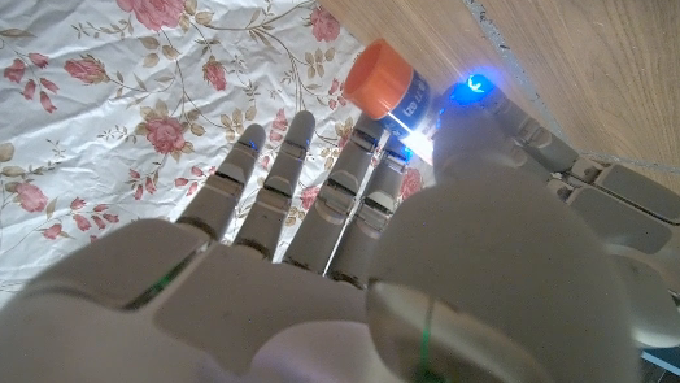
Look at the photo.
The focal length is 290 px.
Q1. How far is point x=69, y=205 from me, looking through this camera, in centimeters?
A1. Approx. 40.2 centimeters

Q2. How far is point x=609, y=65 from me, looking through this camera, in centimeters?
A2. Approx. 33.2 centimeters

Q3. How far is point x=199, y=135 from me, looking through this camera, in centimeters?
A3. Approx. 45.6 centimeters

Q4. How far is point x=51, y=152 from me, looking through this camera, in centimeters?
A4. Approx. 37.1 centimeters

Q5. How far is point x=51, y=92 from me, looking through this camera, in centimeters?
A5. Approx. 35.4 centimeters

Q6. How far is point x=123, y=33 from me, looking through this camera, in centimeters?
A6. Approx. 38.0 centimeters

